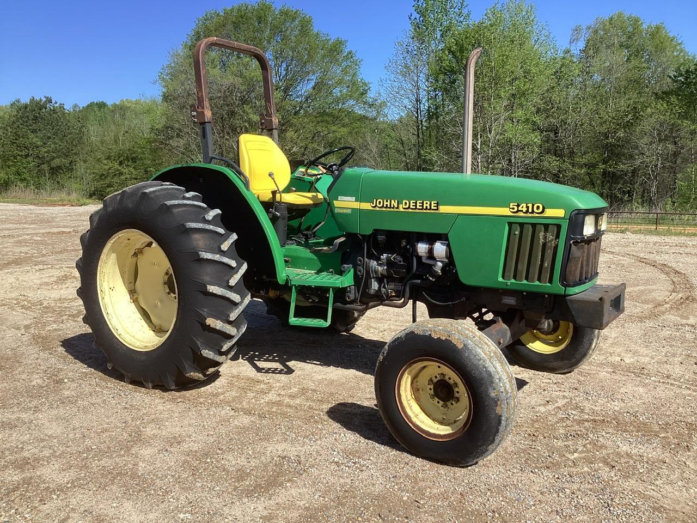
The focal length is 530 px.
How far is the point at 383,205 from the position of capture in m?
3.57

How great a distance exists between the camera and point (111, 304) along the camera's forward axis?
4027mm

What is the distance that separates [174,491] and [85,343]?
2.78 meters

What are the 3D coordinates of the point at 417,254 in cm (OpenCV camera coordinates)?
(47, -5, 357)

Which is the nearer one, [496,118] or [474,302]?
[474,302]

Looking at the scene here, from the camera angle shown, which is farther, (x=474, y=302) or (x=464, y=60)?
(x=464, y=60)

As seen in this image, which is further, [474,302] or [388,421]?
[474,302]

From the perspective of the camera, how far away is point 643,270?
8.29 metres

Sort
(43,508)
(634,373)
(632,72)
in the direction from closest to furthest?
(43,508) → (634,373) → (632,72)

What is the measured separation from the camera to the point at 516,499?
99.0 inches

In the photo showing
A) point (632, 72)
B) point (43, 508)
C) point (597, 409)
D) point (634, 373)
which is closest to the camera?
point (43, 508)

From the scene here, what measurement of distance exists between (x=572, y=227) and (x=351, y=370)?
2.05m

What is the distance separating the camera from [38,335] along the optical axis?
16.6ft

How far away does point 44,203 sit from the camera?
2459 centimetres

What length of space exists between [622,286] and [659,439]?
93 cm

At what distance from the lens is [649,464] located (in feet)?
9.32

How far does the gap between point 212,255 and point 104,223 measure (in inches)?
40.2

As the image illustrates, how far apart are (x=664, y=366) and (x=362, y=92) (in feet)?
89.2

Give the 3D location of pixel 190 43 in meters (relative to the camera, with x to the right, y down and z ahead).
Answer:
(-9.55, -13.16, 31.88)

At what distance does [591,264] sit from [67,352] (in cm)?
423

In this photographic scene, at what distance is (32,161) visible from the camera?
121 feet

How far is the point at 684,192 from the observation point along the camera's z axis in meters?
20.4

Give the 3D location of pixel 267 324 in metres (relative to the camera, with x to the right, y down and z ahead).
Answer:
(-0.85, 0.66, 5.52)
